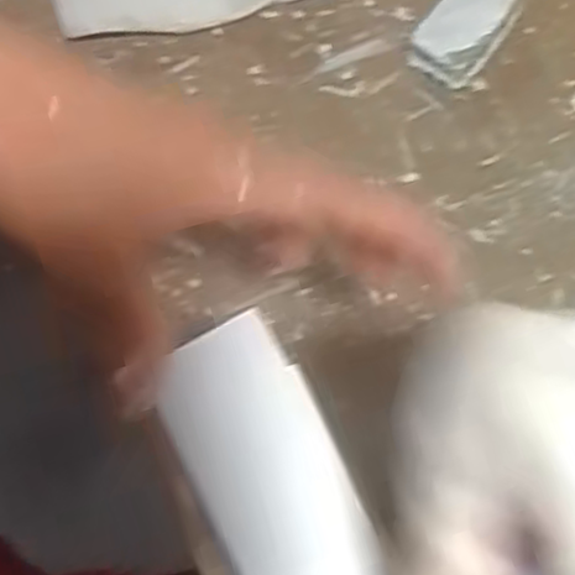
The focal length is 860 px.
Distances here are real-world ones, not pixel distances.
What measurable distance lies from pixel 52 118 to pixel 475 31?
11.85 inches

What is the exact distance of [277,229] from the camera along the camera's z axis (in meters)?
0.468

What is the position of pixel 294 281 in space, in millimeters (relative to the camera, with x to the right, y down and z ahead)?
(5, -4, 459)

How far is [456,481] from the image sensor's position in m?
0.174

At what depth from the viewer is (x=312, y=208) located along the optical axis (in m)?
0.244

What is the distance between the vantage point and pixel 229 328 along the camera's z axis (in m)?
0.275

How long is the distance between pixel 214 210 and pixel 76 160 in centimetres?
3.9

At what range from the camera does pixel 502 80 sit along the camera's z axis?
0.482 meters

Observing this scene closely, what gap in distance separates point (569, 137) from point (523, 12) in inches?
3.30

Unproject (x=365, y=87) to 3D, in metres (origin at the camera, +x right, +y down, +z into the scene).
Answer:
(0.045, -0.116, 0.492)

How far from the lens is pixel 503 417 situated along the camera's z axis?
0.157 meters

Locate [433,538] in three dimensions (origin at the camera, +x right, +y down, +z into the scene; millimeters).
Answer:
(31, 53, 183)

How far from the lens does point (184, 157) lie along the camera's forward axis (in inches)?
9.30

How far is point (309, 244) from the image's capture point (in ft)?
1.518

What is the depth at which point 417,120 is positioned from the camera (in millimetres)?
483
